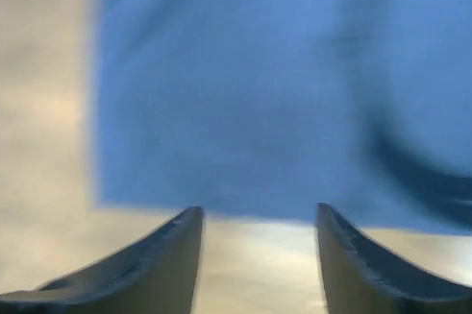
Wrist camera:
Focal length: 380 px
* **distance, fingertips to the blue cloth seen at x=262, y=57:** 17.0 centimeters
